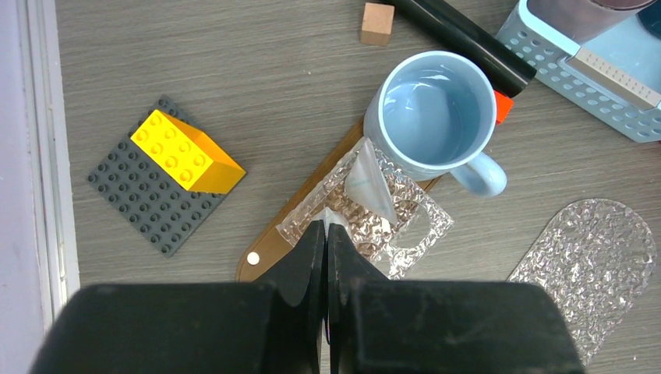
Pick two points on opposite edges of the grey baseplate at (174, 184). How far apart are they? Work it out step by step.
Real size ≈ 12.8 cm
Opposite edges: (123, 135), (207, 216)
Apparent size = √((207 - 123)² + (216 - 135)²) = 117 px
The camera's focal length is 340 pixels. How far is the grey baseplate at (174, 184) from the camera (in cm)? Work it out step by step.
Distance from the camera = focal length × real size / apparent size = 340 × 12.8 / 117 = 37.2 cm
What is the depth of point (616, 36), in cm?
36.2
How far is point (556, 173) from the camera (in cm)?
36.1
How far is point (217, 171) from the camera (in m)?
0.286
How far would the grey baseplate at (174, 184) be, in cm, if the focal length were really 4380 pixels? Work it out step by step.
Distance from the camera = focal length × real size / apparent size = 4380 × 12.8 / 117 = 479.2 cm
